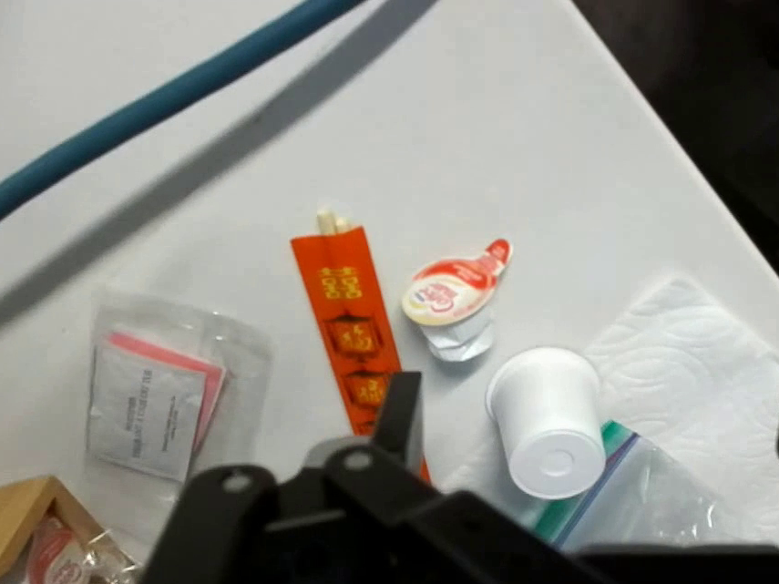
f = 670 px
[request] In the real world, how wide is the cup located at (545, 384)? Answer in cm. No need to be exact.
[reply] around 4 cm
[request] Find the depth of the cup located at (545, 384). Answer in cm. No need to be exact.
[reply] around 27 cm
[request] I'm curious how long the cup located at (545, 384) is. Answer in cm. No need to be exact.
[reply] around 6 cm
